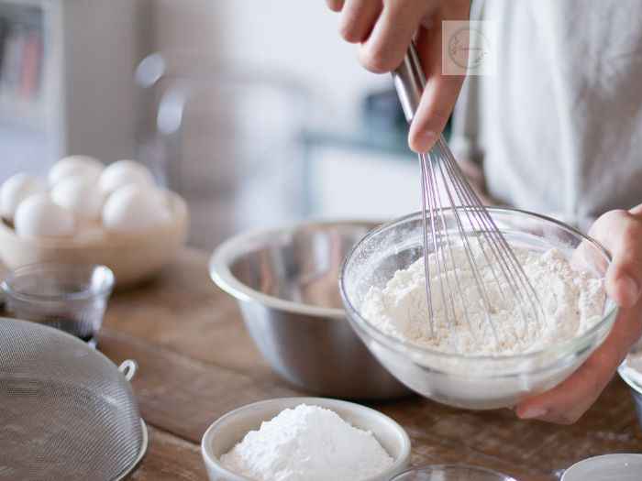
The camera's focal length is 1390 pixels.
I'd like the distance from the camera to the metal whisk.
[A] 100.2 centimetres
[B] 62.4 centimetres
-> A
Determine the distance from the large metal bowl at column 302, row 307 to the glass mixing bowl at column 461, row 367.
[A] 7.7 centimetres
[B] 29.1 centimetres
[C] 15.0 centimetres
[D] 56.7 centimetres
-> B
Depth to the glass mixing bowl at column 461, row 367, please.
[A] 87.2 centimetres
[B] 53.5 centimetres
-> A
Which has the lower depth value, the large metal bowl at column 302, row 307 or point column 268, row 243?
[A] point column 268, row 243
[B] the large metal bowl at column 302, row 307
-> B
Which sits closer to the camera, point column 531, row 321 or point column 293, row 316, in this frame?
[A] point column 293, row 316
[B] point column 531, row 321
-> B
